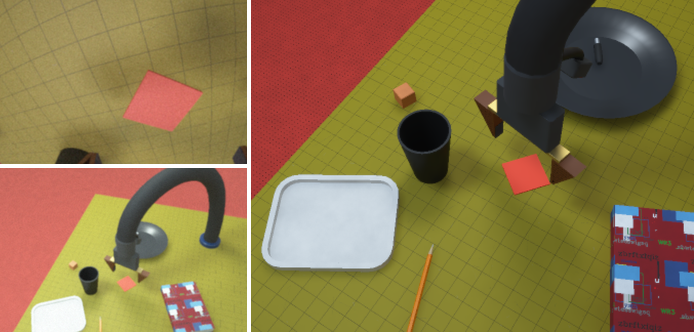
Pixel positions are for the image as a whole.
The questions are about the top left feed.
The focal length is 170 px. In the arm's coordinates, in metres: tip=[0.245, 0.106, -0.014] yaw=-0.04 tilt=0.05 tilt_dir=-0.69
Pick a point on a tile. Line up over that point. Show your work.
Tile: pixel (161, 101)
Going straight down, the gripper lands at: (162, 109)
Gap right in the picture ≈ -0.001 m
Gap up in the picture ≈ 0.009 m
Picture right, in the arm's axes = (cos(yaw), sin(yaw)) = (cos(-0.04), sin(-0.04)) = (0.999, -0.040)
Picture up, in the arm's axes = (-sin(yaw), cos(yaw)) = (0.040, 0.999)
Move = gap right * picture right + gap up * picture up = -0.001 * (0.999, -0.040) + 0.009 * (0.040, 0.999) = (-0.001, 0.009) m
New position = tip + move = (0.245, 0.106) + (-0.001, 0.009) = (0.244, 0.115) m
Length of the move = sqrt((-0.001)^2 + 0.009^2) = 0.009 m
Lined up to begin with (within 0.02 m)? 0.009 < 0.02, so yes
